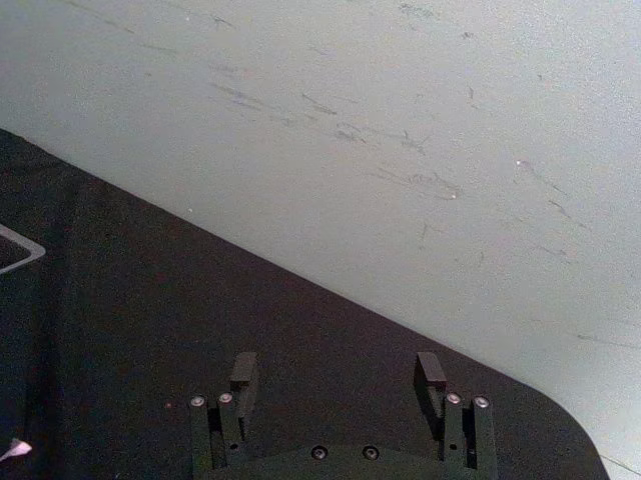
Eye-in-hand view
**Question:** Can you tell if point (289, 188) is more than 83 centimeters away from the camera? Reply YES or NO.
**Answer:** NO

**Question:** Which is further into the scene, point (617, 461) or point (471, 49)?
**Answer:** Looks like point (617, 461).

**Question:** Compare the depth of point (128, 61) and point (569, 128); which is closer to the camera?
**Answer:** Point (569, 128) is nearer the lens.

**Question:** How far off is point (138, 14) from whoever took this picture?
**Answer:** 40.5 centimeters from the camera.

**Question:** distance from point (569, 128) to point (371, 312)?
**Answer:** It's about 25.8 centimeters.

**Question:** What's the straight distance from point (138, 14) over to point (289, 188)?
**Answer:** Estimated: 23.8 centimeters.

